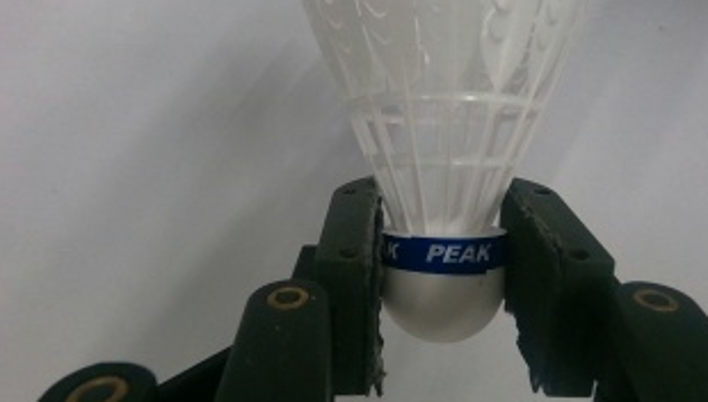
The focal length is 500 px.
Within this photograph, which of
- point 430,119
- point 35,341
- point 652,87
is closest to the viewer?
point 430,119

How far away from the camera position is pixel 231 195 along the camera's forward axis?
0.152 metres

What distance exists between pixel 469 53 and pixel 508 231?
0.035 metres

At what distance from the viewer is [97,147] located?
15.4 cm

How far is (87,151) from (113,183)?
0.013m

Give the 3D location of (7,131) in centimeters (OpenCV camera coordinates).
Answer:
(-10.1, -2.1, 15.4)

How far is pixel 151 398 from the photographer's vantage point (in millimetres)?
60

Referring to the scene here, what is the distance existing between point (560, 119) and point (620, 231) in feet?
0.137

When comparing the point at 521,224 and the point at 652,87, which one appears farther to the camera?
the point at 652,87

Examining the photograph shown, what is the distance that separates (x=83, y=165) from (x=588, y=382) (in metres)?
0.145

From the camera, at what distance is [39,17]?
16.1cm

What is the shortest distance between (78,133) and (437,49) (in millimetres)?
126

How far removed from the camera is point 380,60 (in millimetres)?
73

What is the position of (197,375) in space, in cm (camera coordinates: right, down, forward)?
(-2.0, 2.3, 6.8)

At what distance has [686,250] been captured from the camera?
15.4 cm

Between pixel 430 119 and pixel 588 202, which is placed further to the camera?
pixel 588 202

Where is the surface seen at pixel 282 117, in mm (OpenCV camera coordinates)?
(-22, -26, 157)

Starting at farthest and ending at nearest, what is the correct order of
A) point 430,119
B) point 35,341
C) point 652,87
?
1. point 652,87
2. point 35,341
3. point 430,119

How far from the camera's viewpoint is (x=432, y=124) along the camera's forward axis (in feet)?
0.245

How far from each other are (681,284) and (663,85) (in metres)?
0.069

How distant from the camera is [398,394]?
5.65 inches

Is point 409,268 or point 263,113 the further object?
point 263,113

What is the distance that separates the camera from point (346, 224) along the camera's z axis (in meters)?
0.085
